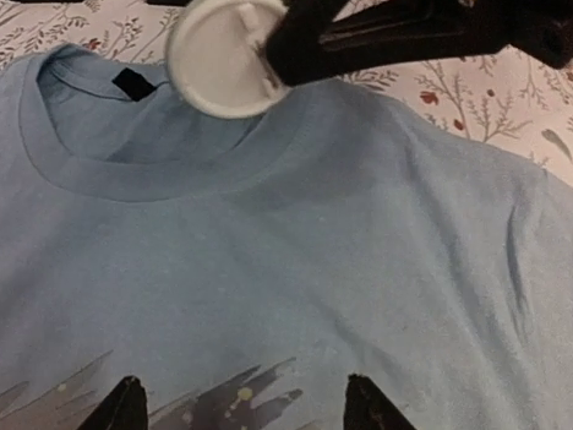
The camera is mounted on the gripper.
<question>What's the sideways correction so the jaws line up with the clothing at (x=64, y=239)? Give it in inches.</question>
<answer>3.2 in left</answer>
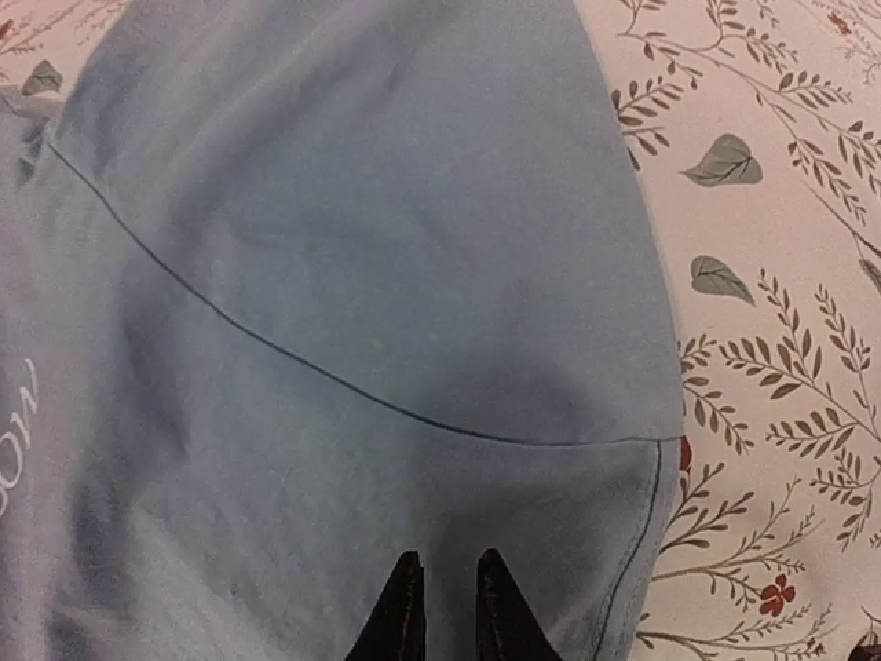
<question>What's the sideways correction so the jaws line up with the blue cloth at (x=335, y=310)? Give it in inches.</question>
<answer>1.0 in left</answer>
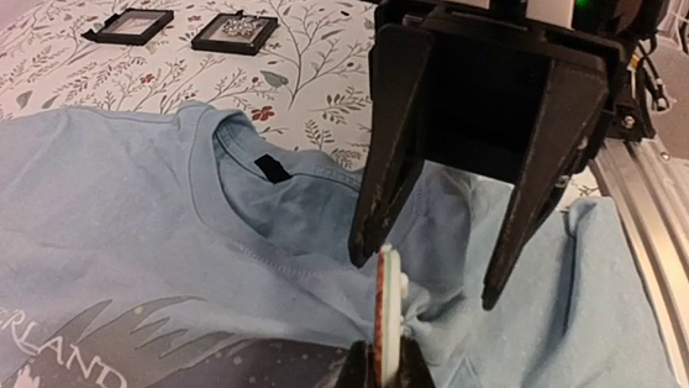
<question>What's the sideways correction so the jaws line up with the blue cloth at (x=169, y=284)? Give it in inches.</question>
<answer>4.4 in left</answer>
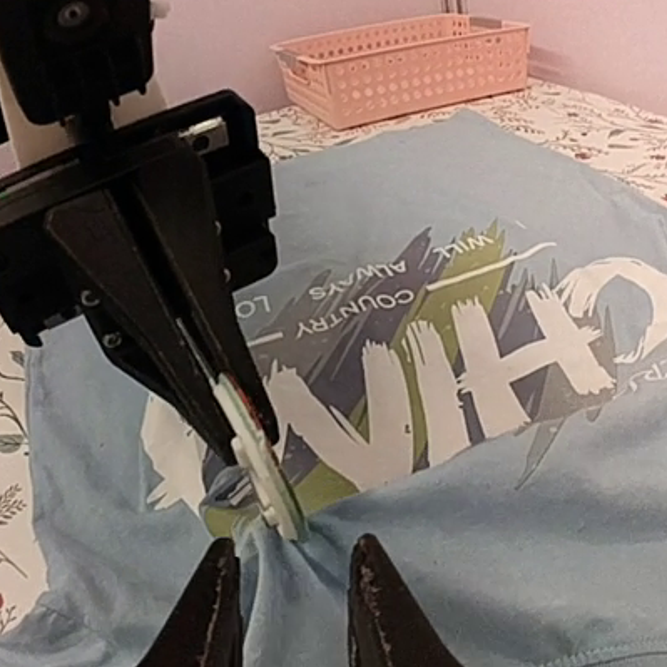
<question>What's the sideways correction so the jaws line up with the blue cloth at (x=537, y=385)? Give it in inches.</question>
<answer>4.6 in right</answer>
